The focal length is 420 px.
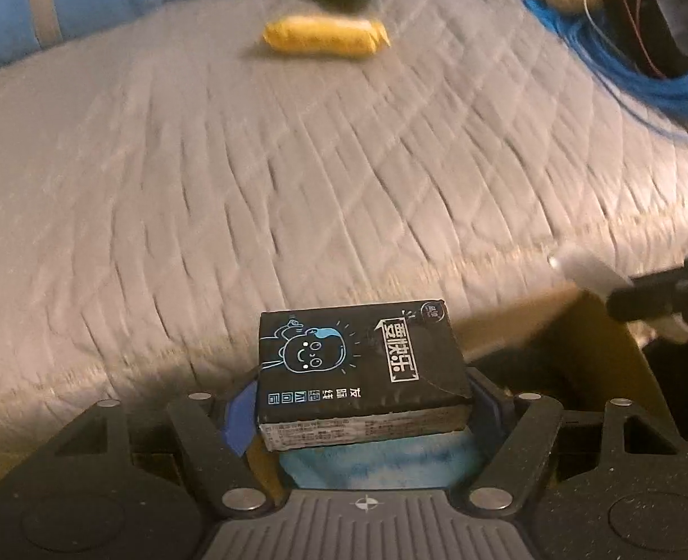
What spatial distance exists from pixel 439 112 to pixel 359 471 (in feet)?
1.091

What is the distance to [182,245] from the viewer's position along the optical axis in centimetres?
28.9

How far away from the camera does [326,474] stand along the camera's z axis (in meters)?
0.216

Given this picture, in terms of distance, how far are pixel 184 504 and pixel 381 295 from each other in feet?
0.793

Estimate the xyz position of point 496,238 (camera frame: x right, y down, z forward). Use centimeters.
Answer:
(12.4, -3.4, 32.2)

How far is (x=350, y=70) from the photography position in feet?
1.374

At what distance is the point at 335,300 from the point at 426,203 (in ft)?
0.358

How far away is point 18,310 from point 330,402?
11.25 inches

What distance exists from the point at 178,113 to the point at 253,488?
39.3cm

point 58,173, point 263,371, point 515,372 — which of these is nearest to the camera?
point 263,371

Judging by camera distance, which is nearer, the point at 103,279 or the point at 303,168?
the point at 103,279

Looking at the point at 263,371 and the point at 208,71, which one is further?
the point at 208,71

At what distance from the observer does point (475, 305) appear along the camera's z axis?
1.029 ft

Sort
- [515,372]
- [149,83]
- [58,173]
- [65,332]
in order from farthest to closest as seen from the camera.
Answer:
[149,83]
[58,173]
[515,372]
[65,332]

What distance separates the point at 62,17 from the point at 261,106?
0.423 metres

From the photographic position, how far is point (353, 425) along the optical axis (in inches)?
4.79

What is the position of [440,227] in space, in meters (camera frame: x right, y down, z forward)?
(0.074, -0.041, 0.315)

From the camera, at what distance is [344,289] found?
0.289m

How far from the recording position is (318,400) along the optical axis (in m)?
0.122

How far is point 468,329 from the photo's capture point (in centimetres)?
26.0

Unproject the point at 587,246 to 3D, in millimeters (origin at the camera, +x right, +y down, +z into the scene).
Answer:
(222, -31, 335)

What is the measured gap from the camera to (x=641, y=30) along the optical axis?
440mm

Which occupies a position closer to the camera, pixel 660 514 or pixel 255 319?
pixel 660 514
